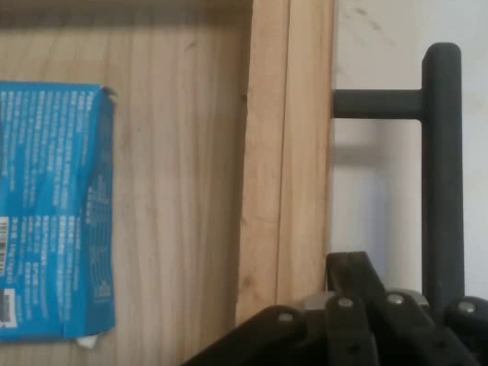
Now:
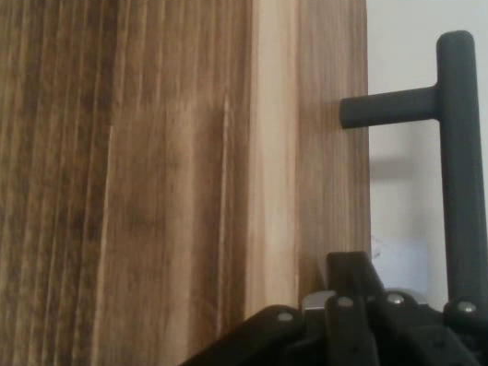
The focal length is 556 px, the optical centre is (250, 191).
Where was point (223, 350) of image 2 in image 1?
on the gripper
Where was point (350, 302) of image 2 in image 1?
on the gripper
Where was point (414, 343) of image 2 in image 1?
on the gripper
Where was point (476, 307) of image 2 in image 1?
on the gripper
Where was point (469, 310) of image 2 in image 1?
on the gripper
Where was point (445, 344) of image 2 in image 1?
on the gripper
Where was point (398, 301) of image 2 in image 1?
on the gripper
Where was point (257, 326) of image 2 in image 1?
on the gripper
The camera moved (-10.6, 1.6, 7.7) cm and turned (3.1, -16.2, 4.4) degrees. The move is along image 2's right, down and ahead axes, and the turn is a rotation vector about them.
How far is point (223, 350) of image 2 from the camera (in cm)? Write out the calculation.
In image 1: it moves with the camera, so can't triangulate
Depth by eye ≈ 12.1 cm
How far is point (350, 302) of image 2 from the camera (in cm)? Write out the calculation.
In image 1: it moves with the camera, so can't triangulate
Depth by eye ≈ 13.3 cm
